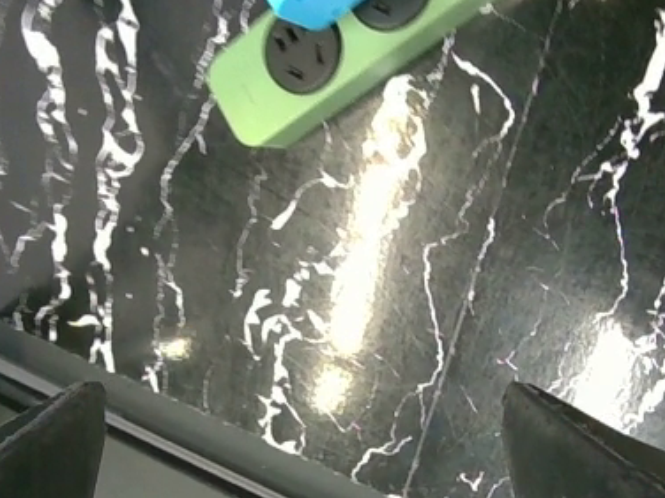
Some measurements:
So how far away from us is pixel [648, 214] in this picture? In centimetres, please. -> 28.4 centimetres
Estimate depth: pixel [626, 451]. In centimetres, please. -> 10.1 centimetres
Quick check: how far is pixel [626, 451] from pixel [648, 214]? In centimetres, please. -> 20.6 centimetres
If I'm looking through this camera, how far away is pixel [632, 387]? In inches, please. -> 11.6 inches
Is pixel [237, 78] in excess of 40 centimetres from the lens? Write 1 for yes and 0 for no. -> 0
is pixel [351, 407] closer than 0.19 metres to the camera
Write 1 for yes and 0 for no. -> 0
